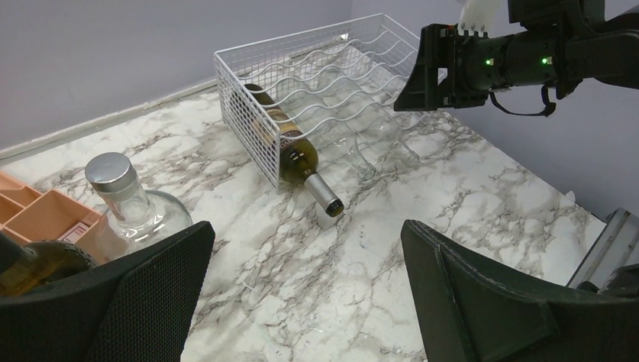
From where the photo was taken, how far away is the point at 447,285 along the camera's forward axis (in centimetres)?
9.8

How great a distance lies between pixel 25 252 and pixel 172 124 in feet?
1.45

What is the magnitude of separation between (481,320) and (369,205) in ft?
1.59

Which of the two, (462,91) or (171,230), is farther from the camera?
(462,91)

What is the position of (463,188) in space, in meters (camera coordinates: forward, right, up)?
(0.609, 0.268, -0.014)

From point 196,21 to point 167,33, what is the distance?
0.195 feet

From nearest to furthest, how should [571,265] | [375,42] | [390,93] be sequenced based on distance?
[571,265], [390,93], [375,42]

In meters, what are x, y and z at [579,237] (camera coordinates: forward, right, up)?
(0.569, 0.457, -0.099)

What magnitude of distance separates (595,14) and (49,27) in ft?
2.22

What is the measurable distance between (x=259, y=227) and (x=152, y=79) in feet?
1.24

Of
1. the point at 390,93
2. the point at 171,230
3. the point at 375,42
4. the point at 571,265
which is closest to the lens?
the point at 171,230

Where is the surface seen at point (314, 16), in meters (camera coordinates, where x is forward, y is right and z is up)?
(0.809, -0.013, 0.401)

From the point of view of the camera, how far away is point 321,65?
0.81m

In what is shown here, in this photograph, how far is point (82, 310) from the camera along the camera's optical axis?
0.220ft

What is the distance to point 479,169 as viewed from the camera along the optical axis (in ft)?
2.11

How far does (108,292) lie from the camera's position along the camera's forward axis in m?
0.08

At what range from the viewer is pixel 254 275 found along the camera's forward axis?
462mm

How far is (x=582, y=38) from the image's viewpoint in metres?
0.29

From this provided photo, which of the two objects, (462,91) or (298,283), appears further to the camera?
(298,283)

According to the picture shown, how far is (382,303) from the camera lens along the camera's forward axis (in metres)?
0.46

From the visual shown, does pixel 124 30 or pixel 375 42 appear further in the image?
pixel 375 42

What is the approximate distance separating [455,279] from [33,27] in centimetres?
63.8

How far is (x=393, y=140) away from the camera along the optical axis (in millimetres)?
667
